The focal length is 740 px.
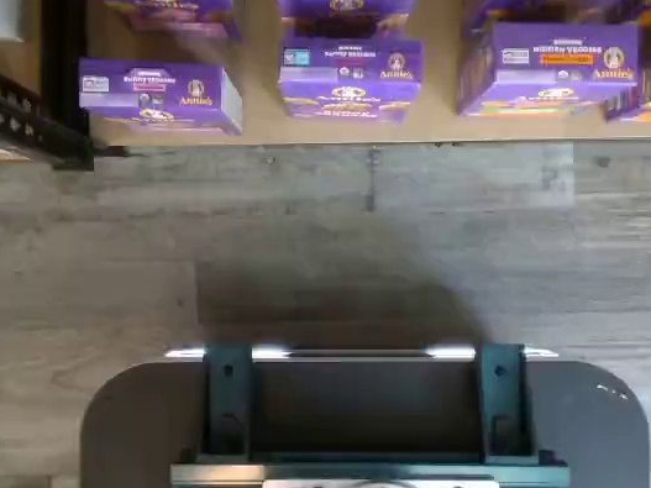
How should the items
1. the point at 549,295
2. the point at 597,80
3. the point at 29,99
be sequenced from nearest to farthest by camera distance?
the point at 597,80, the point at 29,99, the point at 549,295

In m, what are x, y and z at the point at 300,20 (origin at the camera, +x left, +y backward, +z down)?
(0.026, -0.793, -0.237)

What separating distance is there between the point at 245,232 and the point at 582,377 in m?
0.50

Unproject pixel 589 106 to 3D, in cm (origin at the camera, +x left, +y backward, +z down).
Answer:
(-32.4, -92.6, -16.8)

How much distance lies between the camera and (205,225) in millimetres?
1009

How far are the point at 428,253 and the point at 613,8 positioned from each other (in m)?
0.37

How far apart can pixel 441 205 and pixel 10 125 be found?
21.32 inches

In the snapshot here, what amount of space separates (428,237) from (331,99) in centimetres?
28.6

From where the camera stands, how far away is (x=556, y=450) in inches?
26.47

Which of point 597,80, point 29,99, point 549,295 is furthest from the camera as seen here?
point 549,295

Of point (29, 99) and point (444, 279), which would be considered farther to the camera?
point (444, 279)

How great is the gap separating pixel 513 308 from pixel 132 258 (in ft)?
1.70

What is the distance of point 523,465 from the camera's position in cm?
60.6

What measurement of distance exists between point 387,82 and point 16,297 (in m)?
0.60

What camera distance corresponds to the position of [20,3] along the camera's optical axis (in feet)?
2.96

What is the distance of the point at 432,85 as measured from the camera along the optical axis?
0.94 m

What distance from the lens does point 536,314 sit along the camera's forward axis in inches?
39.46

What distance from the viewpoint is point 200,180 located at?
3.311 ft

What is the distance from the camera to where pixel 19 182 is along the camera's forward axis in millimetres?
1012

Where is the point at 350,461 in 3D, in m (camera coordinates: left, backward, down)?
(-0.020, -0.618, 0.180)

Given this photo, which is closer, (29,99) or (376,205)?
(29,99)

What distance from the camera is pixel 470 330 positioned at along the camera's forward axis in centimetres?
100.4

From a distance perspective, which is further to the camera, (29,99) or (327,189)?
(327,189)
